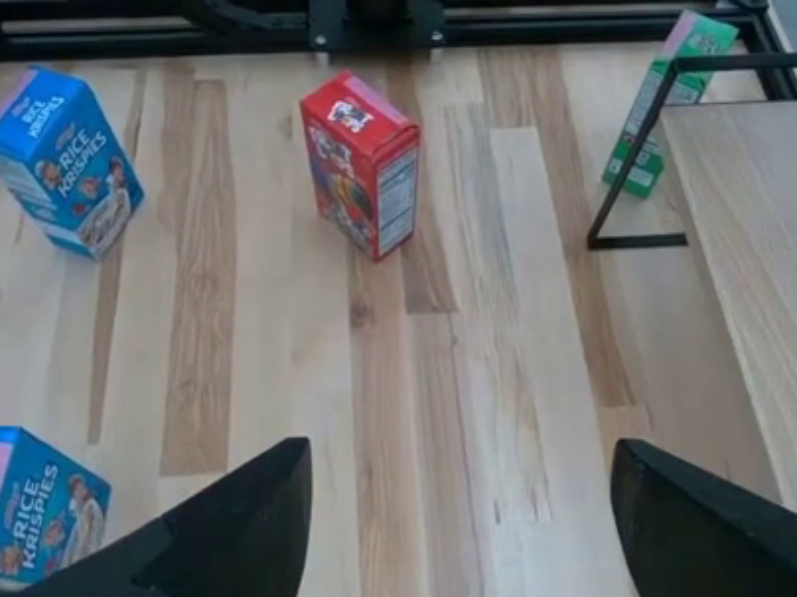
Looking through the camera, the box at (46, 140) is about 0.409 meters away.
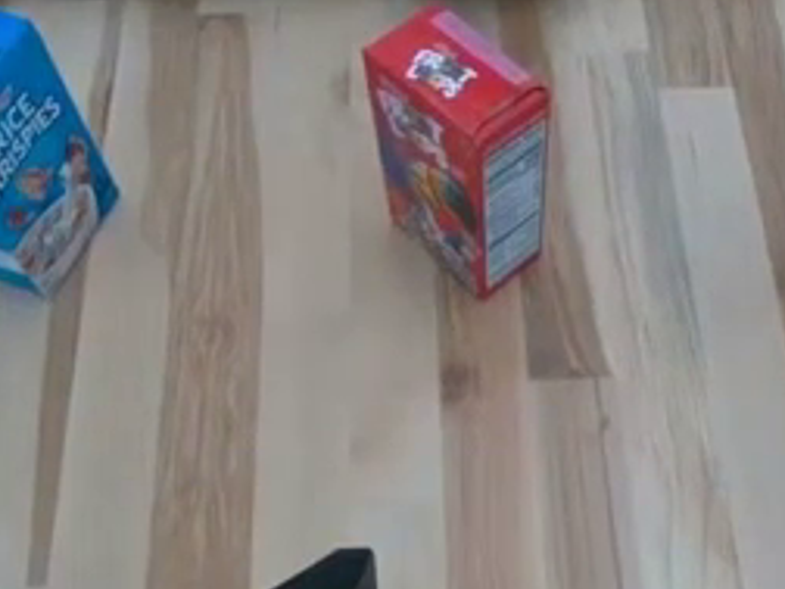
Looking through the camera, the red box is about 0.415 meters away.
